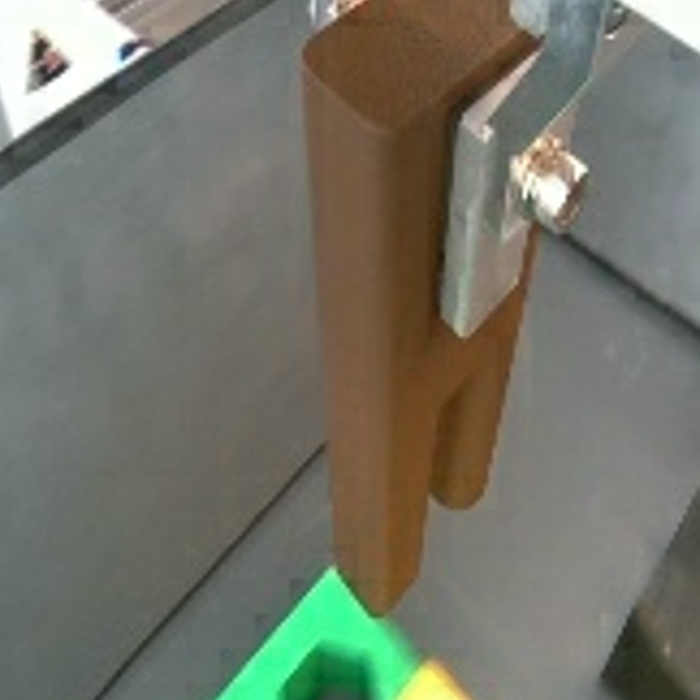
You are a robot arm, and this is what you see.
point (36, 244) distance from lens ... 38.5 centimetres
range point (127, 244) to point (114, 10) ... 53.9 centimetres
point (36, 244)–point (239, 645) distance ... 21.0 centimetres
